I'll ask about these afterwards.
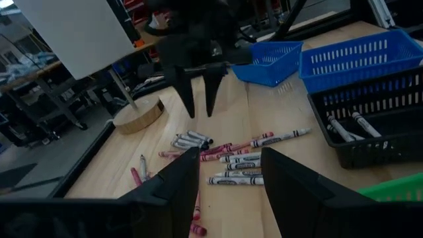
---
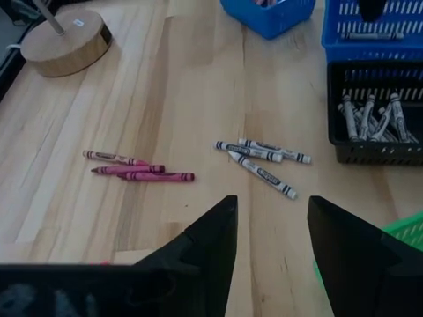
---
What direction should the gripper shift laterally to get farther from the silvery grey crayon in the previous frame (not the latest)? Left
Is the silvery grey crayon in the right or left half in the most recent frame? Right
